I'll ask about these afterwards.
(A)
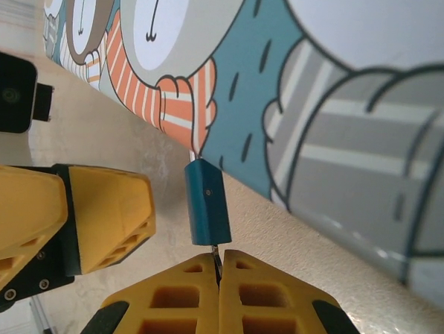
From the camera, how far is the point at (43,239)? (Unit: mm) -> About 97mm
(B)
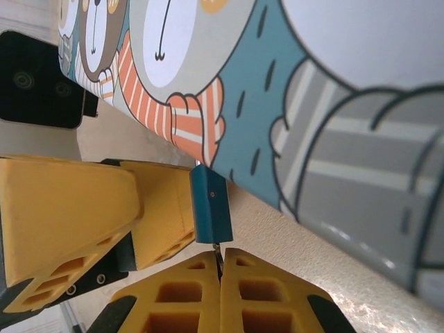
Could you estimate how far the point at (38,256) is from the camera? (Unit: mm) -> About 71mm
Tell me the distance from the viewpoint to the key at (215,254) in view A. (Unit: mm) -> About 88mm
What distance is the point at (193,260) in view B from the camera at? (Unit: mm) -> About 83mm
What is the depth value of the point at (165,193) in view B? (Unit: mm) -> About 126mm
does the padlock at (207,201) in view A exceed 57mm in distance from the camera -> Yes
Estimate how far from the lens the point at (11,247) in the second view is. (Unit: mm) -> About 70mm
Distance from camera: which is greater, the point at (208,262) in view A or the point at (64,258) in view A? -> The point at (64,258) in view A
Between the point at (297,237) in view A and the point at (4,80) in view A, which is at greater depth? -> The point at (4,80) in view A
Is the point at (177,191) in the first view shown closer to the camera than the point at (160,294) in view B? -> No
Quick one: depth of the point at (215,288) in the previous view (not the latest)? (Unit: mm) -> About 70mm
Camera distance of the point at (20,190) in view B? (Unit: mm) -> About 73mm
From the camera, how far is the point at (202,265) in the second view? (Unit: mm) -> About 80mm
